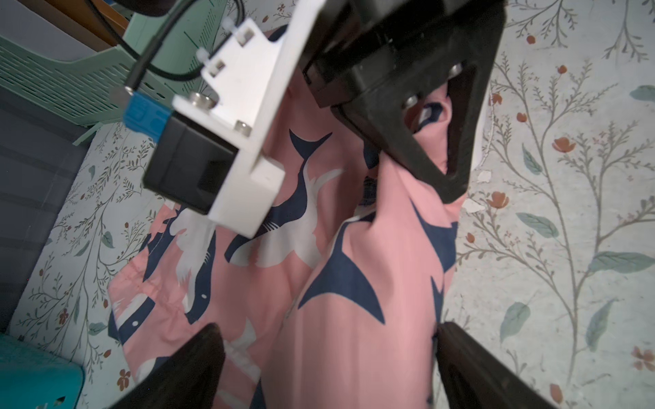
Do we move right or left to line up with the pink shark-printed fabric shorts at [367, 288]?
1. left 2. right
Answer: 2. right
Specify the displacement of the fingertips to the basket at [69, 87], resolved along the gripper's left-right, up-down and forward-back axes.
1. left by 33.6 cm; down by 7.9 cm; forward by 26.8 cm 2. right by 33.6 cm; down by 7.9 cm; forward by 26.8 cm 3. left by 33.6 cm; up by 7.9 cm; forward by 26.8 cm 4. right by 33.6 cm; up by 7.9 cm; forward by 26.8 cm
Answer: 3. left by 33.6 cm; up by 7.9 cm; forward by 26.8 cm
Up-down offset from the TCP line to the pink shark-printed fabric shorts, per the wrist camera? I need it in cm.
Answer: up by 1.9 cm
